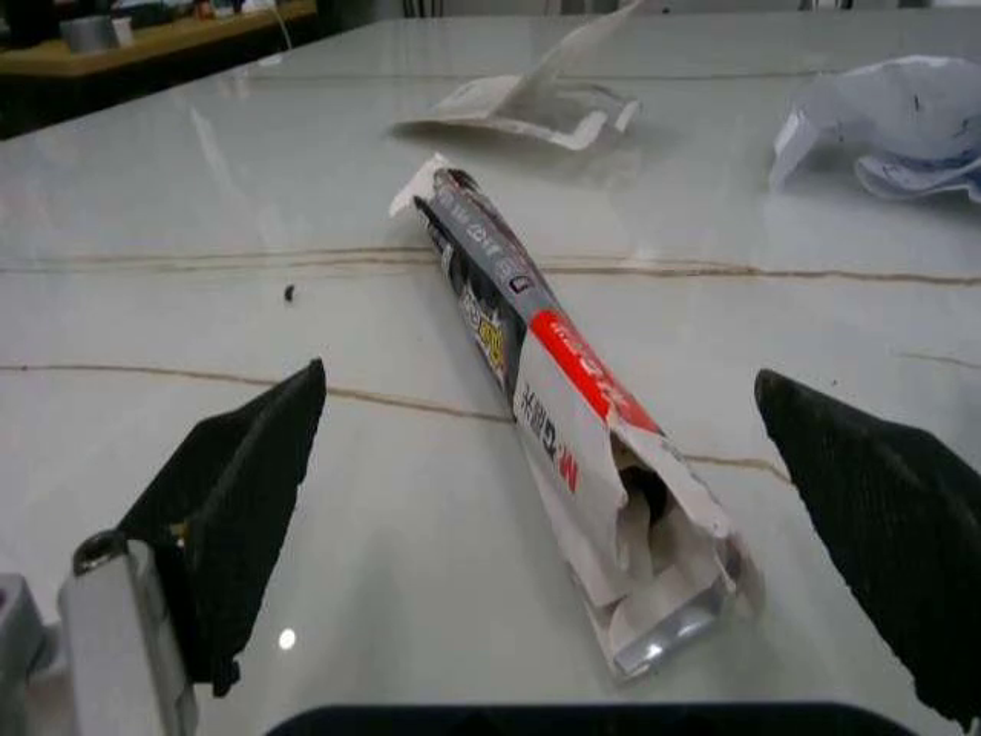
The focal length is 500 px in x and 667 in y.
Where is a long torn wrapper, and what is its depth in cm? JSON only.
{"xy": [554, 384], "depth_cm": 11.5}
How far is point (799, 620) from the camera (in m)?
0.099
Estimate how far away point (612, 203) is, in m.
0.247
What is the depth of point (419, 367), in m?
0.169
